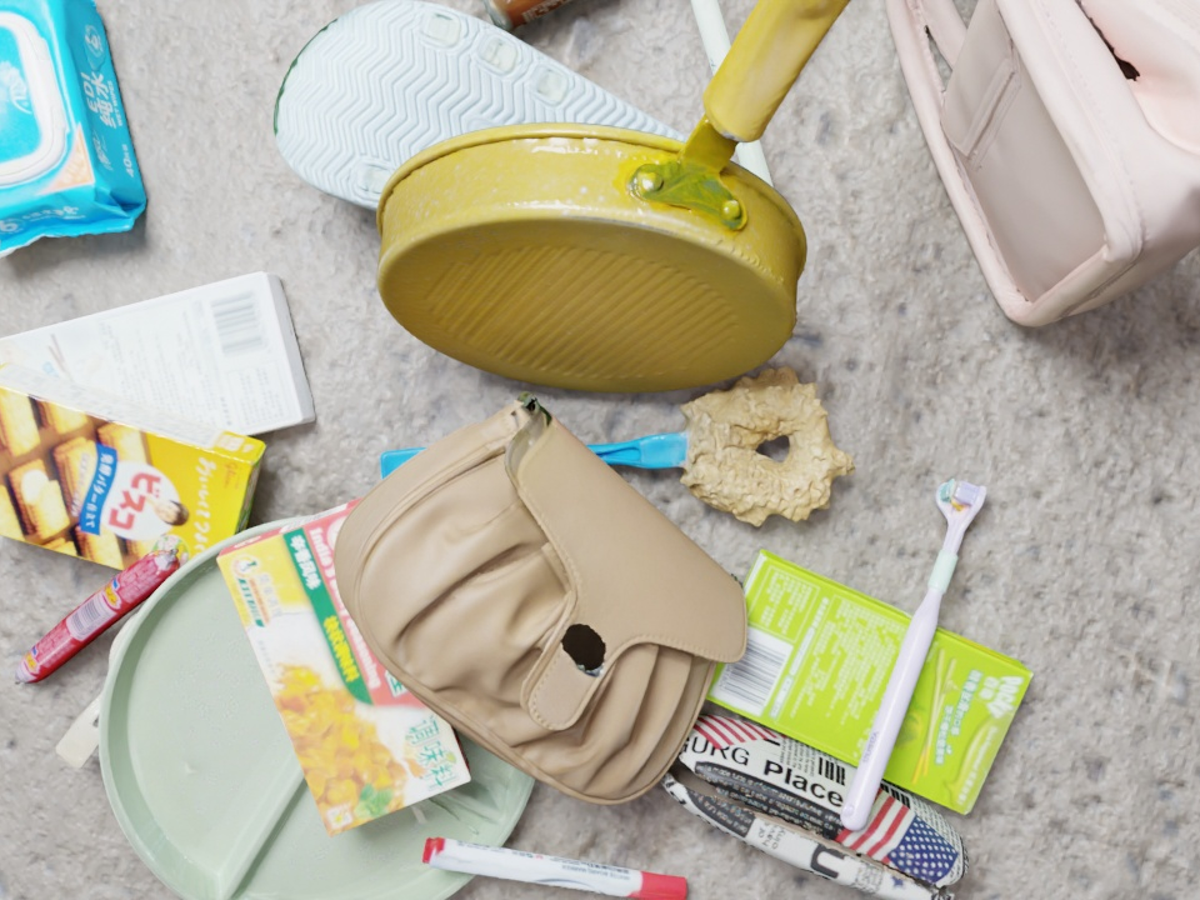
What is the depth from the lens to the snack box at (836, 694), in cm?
61.6
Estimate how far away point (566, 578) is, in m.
0.511
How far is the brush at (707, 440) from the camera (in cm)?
61.5
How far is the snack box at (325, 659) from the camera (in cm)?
58.5
